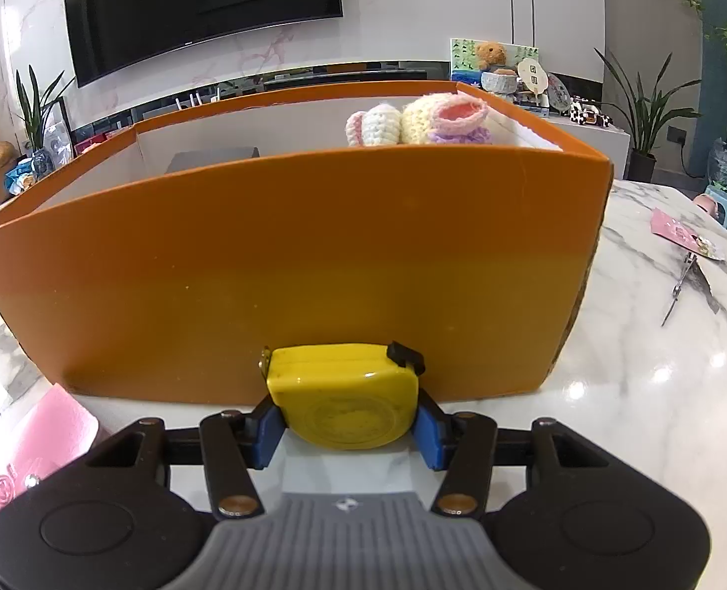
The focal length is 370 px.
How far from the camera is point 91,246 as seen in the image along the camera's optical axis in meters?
0.111

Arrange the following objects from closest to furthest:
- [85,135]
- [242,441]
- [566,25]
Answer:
1. [242,441]
2. [566,25]
3. [85,135]

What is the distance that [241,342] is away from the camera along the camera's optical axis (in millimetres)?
138

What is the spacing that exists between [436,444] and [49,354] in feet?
0.672

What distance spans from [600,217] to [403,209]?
6.7 cm

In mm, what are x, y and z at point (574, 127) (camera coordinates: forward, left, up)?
(1198, -839, 668)

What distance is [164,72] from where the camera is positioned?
1.238 meters

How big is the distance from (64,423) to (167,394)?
65mm

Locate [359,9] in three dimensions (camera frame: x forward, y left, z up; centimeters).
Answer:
(114.5, 0.5, 112.1)

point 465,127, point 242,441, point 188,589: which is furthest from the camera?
point 465,127

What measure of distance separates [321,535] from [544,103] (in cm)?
163.9

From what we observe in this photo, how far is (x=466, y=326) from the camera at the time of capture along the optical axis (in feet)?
0.432

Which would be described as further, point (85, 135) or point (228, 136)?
point (85, 135)

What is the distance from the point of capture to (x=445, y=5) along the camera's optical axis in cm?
112.8

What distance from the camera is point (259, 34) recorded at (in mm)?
1190

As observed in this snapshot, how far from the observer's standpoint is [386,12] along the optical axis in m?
1.155

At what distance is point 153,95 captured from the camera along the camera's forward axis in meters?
1.298

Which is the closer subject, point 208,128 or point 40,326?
point 40,326

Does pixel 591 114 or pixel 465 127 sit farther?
pixel 591 114

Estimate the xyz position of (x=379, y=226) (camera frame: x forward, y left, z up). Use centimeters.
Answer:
(10.8, -0.5, 2.0)

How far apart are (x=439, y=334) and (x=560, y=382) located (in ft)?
0.289

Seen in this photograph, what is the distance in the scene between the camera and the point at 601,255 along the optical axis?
0.264 m

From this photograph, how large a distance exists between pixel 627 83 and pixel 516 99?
64.4cm
